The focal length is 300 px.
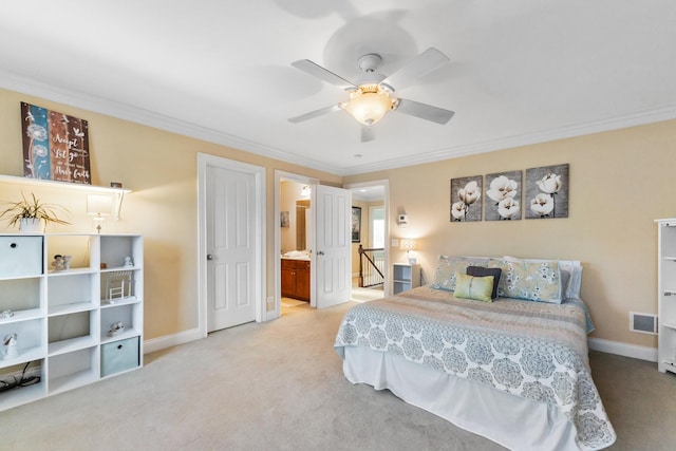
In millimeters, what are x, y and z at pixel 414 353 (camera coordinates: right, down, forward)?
(566, 945, 2205)

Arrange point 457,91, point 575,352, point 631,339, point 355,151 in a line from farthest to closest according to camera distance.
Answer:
point 355,151
point 631,339
point 457,91
point 575,352

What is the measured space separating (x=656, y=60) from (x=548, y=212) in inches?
70.2

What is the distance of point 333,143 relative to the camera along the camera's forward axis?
13.1ft

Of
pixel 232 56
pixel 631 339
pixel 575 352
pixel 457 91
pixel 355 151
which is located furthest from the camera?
pixel 355 151

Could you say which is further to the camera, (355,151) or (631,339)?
(355,151)

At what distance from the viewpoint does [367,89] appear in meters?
2.08

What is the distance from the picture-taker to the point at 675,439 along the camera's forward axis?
182 cm

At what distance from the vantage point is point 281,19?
171 centimetres

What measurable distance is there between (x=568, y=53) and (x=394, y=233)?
3249 millimetres

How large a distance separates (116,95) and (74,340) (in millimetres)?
2194

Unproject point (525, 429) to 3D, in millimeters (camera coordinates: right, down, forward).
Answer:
(1124, 1222, 1788)

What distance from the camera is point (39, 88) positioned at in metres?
2.48

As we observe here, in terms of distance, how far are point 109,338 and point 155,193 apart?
144 cm

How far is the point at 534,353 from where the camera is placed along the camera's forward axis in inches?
69.8

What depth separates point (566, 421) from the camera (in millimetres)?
1637

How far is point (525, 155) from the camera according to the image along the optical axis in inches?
146

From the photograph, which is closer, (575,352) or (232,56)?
(575,352)

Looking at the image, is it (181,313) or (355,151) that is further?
(355,151)

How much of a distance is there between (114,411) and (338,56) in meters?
2.93

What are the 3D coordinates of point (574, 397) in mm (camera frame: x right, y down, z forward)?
(1270, 926, 1604)

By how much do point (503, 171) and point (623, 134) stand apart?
1157 millimetres

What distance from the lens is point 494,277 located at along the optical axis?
10.1 feet
